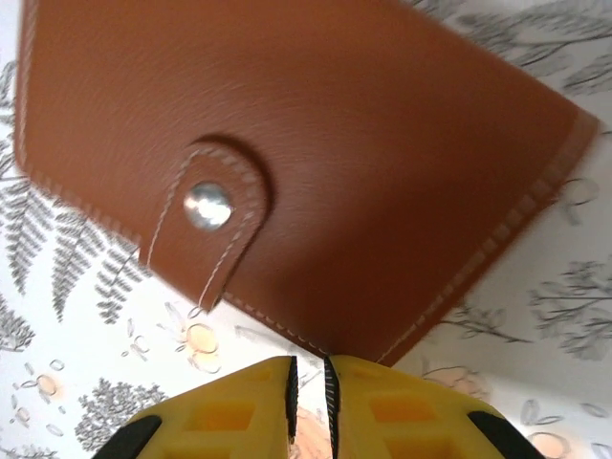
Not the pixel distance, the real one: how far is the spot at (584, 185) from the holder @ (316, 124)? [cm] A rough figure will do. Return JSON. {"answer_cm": 6}
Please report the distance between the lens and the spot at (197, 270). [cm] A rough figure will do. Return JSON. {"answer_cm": 8}
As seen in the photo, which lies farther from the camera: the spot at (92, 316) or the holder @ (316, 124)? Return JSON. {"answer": "spot at (92, 316)"}
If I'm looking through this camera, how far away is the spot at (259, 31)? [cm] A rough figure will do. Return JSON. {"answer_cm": 7}
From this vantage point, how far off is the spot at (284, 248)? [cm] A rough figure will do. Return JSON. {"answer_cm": 8}
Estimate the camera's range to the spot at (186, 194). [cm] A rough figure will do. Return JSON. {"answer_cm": 8}
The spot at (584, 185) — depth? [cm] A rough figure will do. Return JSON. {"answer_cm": 8}
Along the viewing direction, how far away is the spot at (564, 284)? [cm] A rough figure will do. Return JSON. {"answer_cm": 8}
